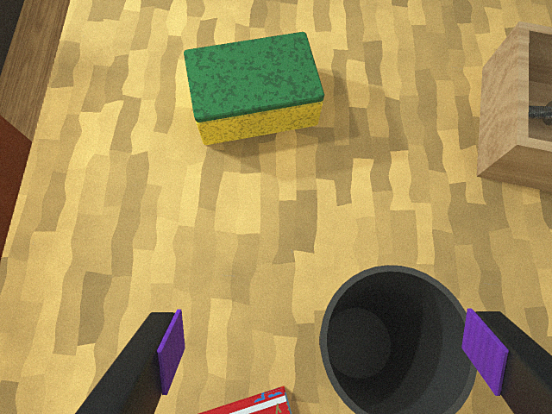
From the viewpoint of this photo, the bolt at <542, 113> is 0.29 metres away.
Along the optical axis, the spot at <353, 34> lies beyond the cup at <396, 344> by 0.10 metres.
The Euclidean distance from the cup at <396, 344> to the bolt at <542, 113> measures 0.21 metres.
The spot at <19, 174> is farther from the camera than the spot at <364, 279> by 0.50 metres.
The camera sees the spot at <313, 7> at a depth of 0.34 metres.
